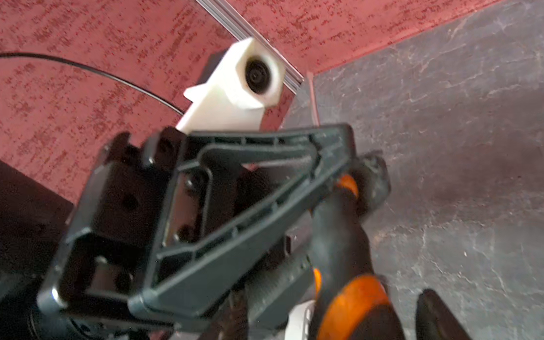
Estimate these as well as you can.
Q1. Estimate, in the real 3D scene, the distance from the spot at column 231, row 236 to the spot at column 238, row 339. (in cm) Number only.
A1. 3.7

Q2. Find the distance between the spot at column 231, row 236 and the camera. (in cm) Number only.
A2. 12.6

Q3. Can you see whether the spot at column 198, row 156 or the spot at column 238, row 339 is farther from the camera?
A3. spot at column 198, row 156

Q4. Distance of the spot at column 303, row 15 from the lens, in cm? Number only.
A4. 67.4

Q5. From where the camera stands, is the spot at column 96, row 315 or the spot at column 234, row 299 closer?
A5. spot at column 234, row 299

